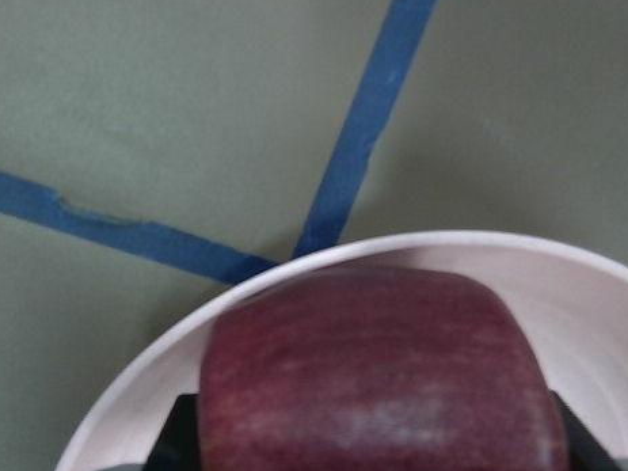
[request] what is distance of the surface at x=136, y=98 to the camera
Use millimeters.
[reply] 153 mm
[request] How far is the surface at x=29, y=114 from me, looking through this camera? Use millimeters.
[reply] 152 mm
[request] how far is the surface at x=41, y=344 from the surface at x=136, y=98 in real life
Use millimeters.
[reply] 70 mm
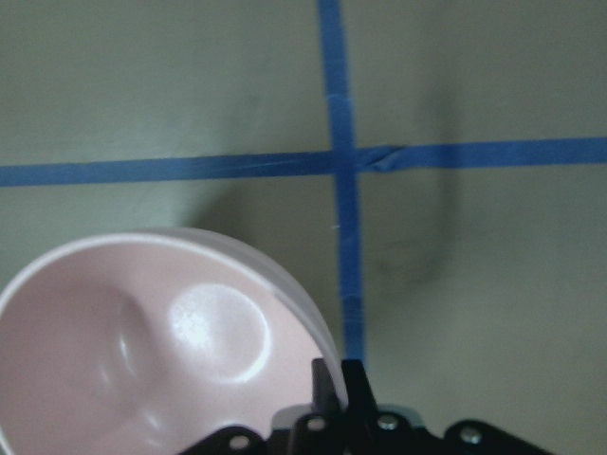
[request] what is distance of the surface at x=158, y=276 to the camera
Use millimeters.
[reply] 174 mm
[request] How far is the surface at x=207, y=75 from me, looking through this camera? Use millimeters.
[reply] 182 mm
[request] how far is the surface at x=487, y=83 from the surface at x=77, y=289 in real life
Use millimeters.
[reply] 168 mm
